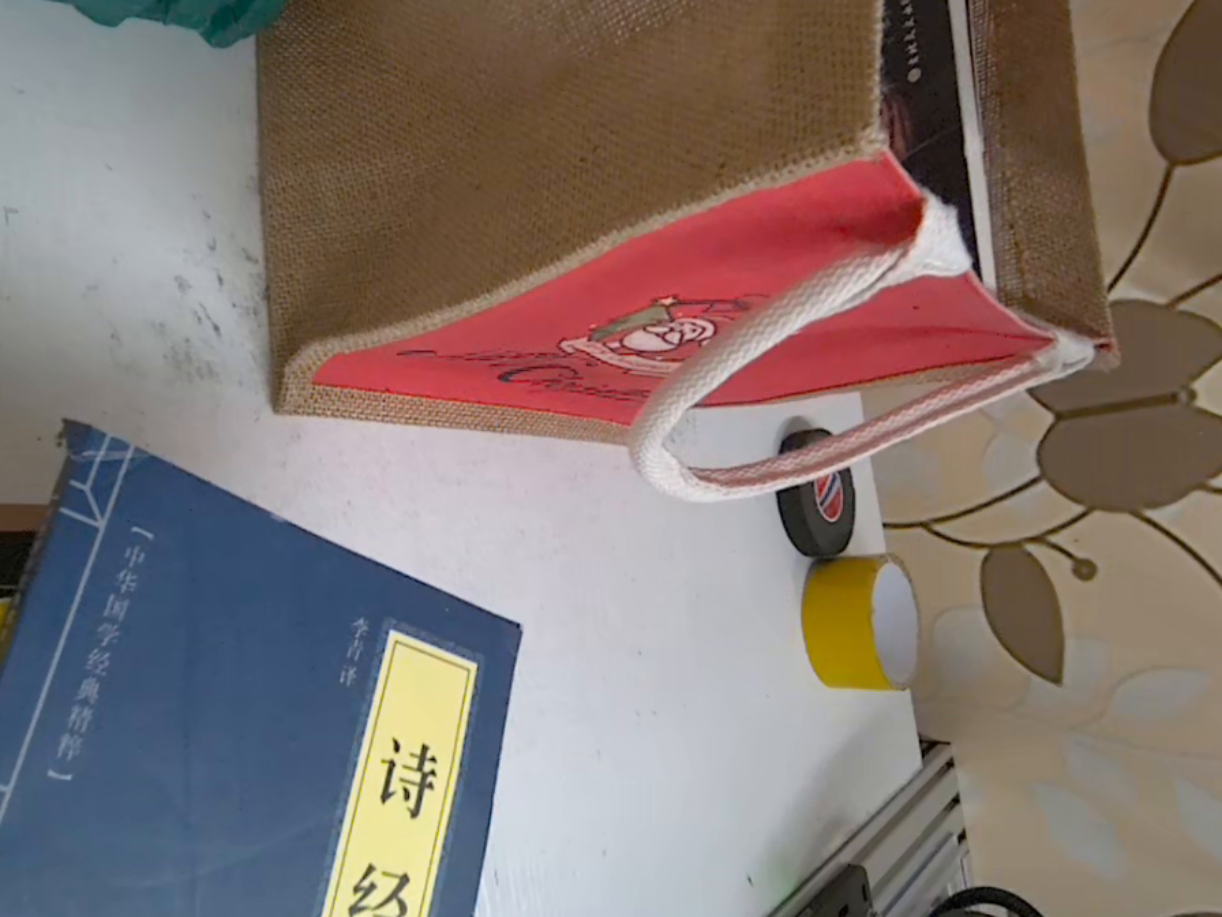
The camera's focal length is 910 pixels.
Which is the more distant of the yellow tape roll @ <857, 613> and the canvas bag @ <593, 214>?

the yellow tape roll

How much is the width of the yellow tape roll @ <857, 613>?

8.6 cm

